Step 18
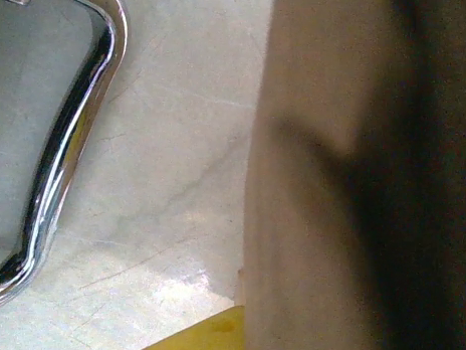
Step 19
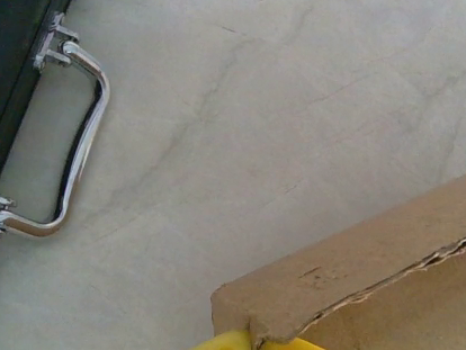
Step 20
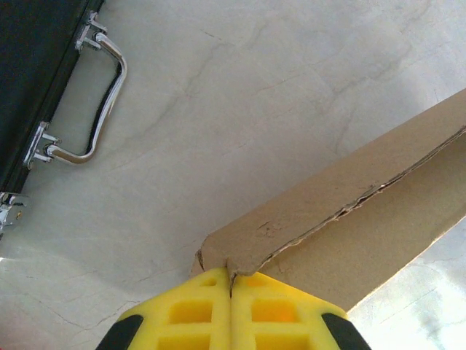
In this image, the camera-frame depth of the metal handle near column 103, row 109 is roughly 23.4 cm.
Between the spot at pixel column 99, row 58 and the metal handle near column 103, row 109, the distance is 4.8 cm.
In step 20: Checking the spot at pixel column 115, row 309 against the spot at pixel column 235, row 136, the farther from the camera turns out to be the spot at pixel column 235, row 136.
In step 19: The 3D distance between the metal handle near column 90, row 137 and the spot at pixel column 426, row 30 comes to 26.7 cm.
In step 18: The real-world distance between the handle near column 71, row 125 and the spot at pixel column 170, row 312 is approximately 8.1 cm.
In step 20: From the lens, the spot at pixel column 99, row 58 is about 24.4 cm away.
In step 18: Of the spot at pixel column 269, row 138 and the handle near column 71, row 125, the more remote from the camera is the spot at pixel column 269, row 138.
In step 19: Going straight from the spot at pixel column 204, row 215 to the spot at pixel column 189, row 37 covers 11.7 cm.
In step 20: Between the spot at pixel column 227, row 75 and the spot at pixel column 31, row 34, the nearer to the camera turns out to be the spot at pixel column 31, row 34.
